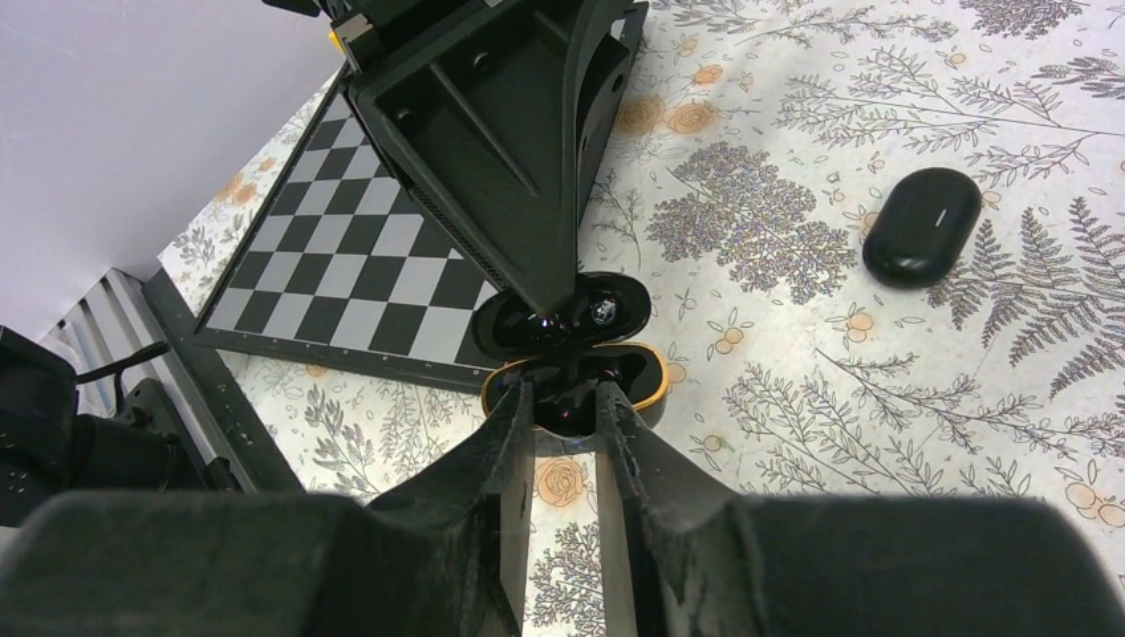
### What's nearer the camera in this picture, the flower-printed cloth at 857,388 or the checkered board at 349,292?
the flower-printed cloth

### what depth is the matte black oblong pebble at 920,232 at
10.4 inches

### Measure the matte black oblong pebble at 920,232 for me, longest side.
2.5 inches

